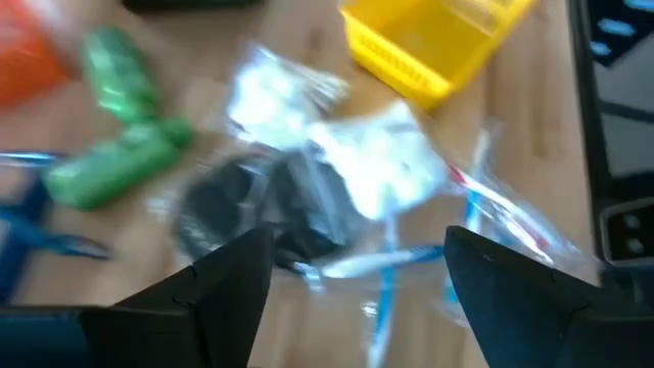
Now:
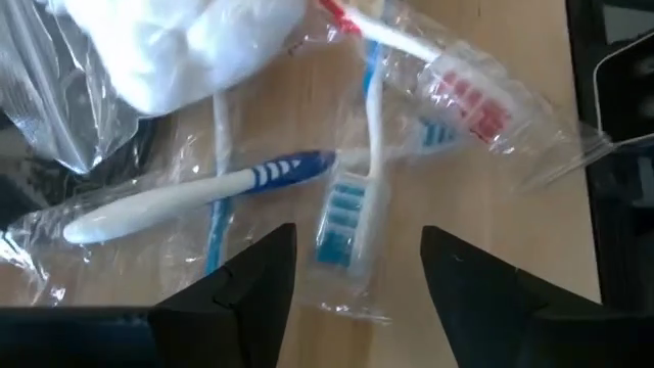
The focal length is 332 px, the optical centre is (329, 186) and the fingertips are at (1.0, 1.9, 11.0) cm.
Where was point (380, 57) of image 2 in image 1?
[480, 203]
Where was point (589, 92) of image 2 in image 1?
[599, 231]
